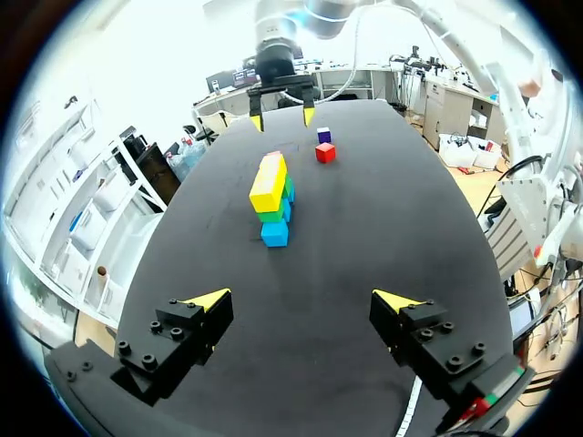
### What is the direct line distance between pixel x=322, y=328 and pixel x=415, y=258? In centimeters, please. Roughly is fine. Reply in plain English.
Measured in 3D, the distance from pixel x=322, y=328 to pixel x=415, y=258 is 15 centimeters.

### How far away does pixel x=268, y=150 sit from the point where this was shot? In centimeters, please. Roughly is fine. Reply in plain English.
Relative to the camera, pixel x=268, y=150 sits at a depth of 48 centimeters.

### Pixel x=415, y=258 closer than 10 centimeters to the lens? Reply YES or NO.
NO

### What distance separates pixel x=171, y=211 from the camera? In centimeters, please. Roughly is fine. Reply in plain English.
The estimated depth of pixel x=171, y=211 from the camera is 40 centimeters.

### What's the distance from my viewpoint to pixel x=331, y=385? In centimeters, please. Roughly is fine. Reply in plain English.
The camera is separated from pixel x=331, y=385 by 15 centimeters.

